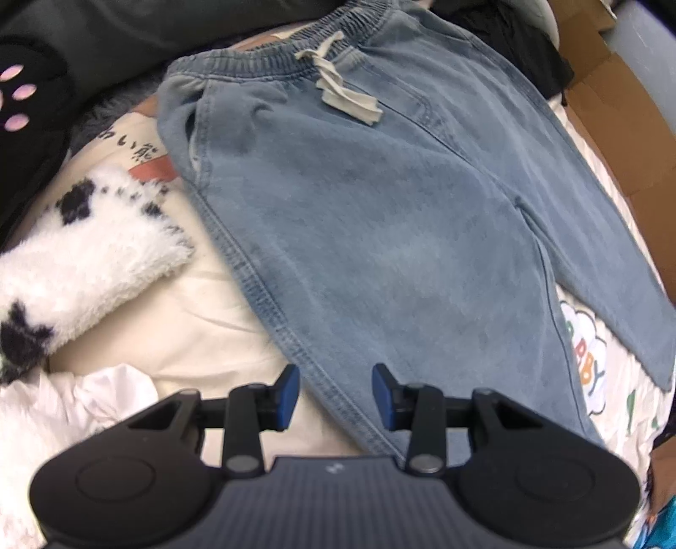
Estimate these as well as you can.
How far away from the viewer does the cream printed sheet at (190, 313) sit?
About 201 millimeters
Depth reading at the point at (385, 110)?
About 275 millimeters
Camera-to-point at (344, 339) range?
About 223 millimeters
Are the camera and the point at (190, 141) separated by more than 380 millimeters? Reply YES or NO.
NO
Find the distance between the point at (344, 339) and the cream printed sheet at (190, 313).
About 112 millimeters
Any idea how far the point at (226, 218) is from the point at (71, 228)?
About 128 millimeters
